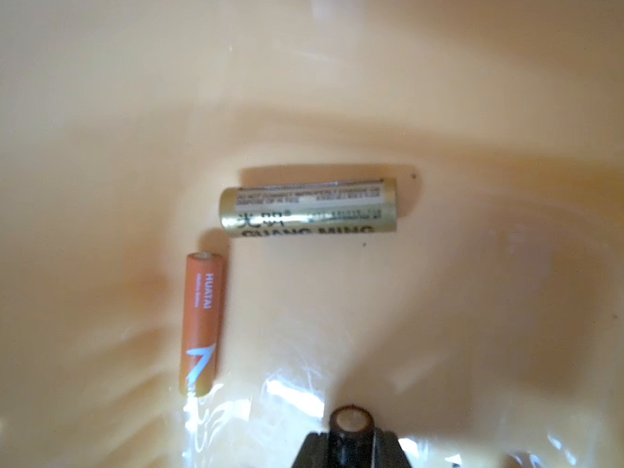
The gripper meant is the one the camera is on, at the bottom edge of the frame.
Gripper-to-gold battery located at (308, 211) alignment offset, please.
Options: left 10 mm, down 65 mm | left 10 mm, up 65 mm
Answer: left 10 mm, up 65 mm
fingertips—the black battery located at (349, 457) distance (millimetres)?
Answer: 13 mm
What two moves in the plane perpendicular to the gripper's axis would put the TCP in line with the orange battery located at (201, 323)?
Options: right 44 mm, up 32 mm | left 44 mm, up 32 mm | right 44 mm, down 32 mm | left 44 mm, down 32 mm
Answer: left 44 mm, up 32 mm
